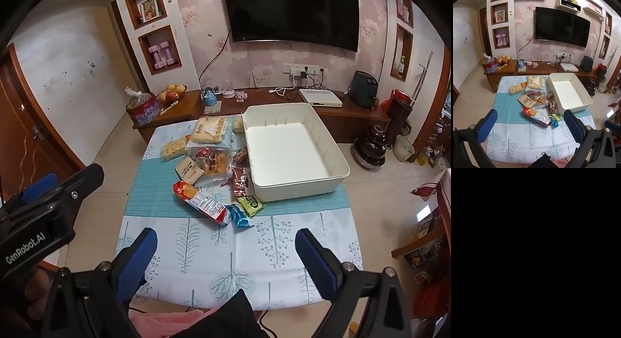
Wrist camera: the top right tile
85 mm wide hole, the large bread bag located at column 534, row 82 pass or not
No
